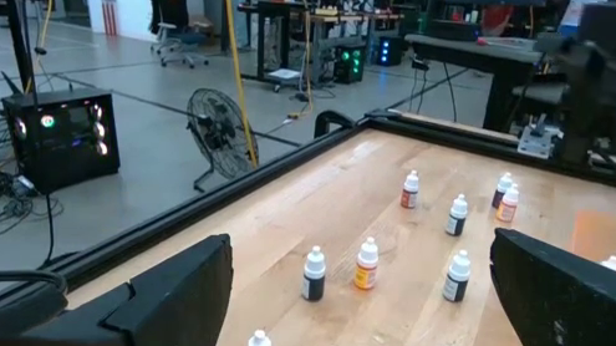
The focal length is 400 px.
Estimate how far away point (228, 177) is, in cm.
213.7
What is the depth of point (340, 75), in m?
4.05
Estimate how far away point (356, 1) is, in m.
3.88
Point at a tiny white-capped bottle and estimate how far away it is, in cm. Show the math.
Position in the image: (458, 276)
Edges: (451, 300), (465, 250)
Span in the image = √((465 - 451)² + (300 - 250)²) = 52 px
Real span ≈ 4.7 cm
Depth = focal length × real span / span in the image = 400 × 4.7 / 52 = 36.2 cm
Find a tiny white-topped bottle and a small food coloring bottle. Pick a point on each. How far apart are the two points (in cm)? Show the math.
Tiny white-topped bottle: at (458, 212), depth ≈ 45.9 cm
Small food coloring bottle: at (370, 252), depth ≈ 36.2 cm
Gap across the image ≈ 11.5 cm
Depth gap = 45.9 - 36.2 = 9.7 cm
Straight-line distance = √(gap across the image² + depth gap²) = √(11.5² + 9.7²) = 15.0 cm
